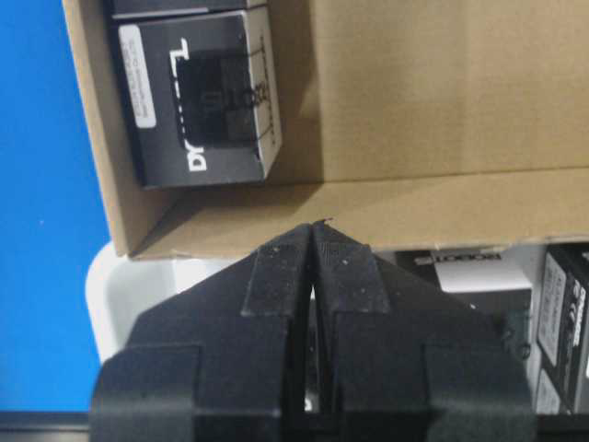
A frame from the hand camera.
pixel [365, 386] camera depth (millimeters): 79
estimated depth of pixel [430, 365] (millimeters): 79
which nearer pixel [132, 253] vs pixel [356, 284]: pixel [356, 284]
